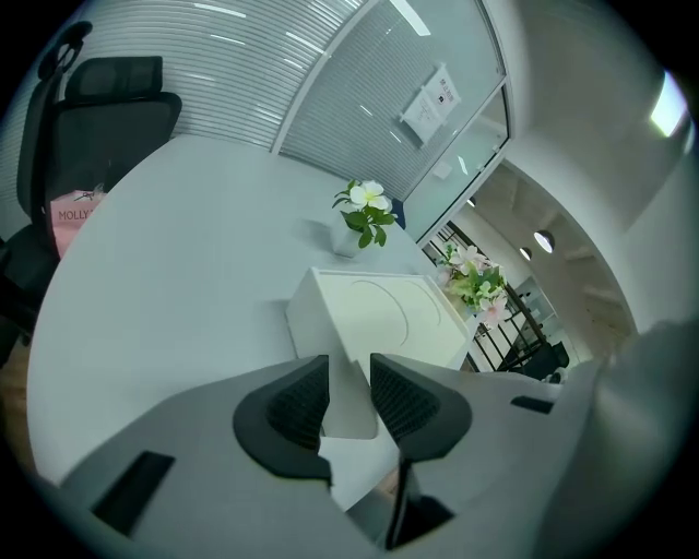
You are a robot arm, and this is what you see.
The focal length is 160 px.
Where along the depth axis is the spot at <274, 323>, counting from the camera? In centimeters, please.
About 16.9 centimeters.
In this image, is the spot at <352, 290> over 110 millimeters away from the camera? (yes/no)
Yes.
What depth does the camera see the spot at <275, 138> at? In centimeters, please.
About 56.6 centimeters.
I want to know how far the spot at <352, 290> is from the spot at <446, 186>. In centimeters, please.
About 200.5 centimeters.
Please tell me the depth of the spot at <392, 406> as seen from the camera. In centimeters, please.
About 7.9 centimeters.
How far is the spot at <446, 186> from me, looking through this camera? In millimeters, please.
About 1522 millimeters.
